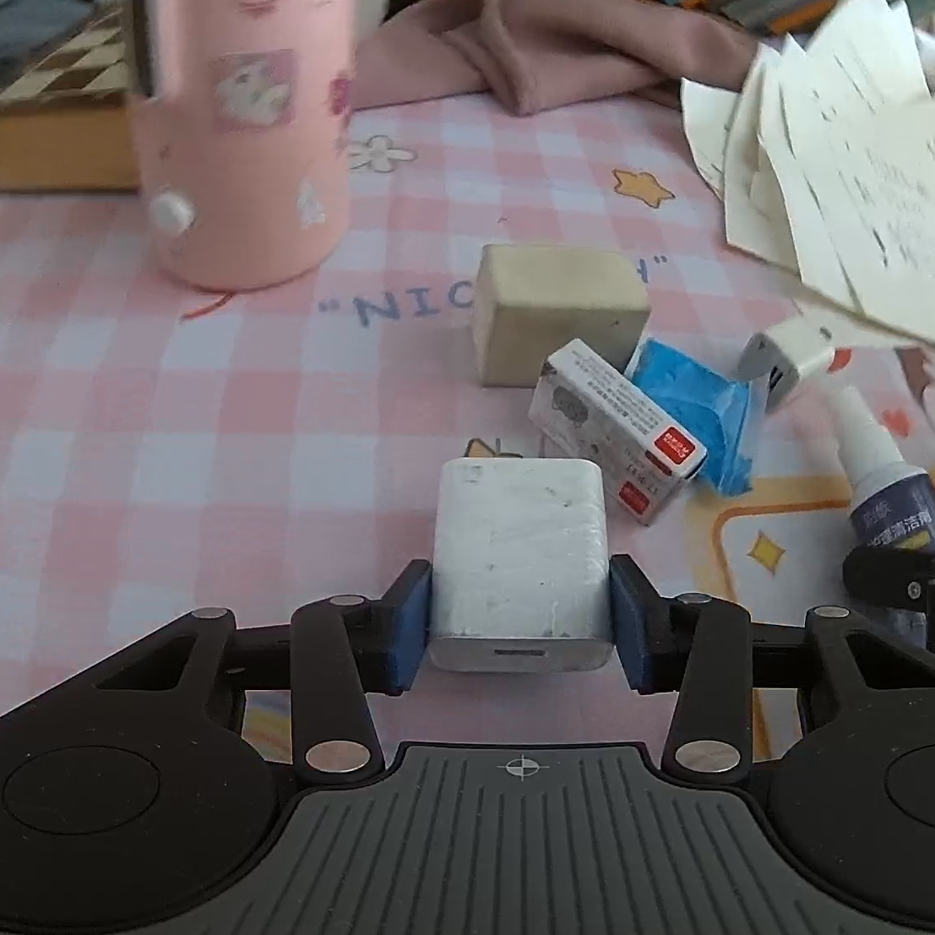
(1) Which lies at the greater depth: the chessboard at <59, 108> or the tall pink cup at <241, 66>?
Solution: Farther: the chessboard
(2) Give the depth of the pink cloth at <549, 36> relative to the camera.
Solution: About 35.7 centimeters from the camera.
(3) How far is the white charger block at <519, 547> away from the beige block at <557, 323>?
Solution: It comes to 8.3 centimeters.
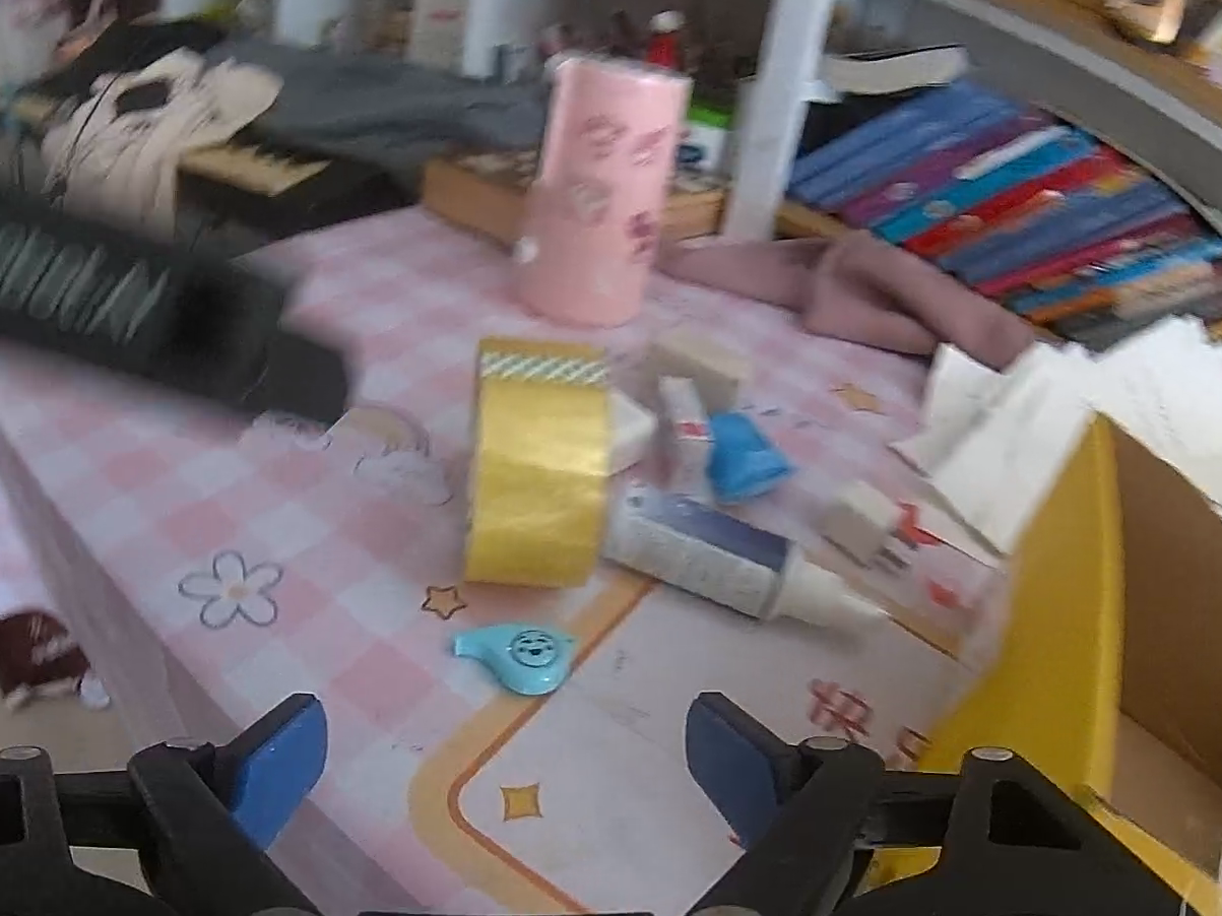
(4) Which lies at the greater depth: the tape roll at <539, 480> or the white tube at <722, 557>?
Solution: Farther: the white tube
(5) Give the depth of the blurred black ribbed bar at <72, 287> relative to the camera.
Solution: About 7.9 centimeters from the camera.
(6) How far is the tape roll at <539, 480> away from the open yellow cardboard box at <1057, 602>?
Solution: It comes to 16.9 centimeters.
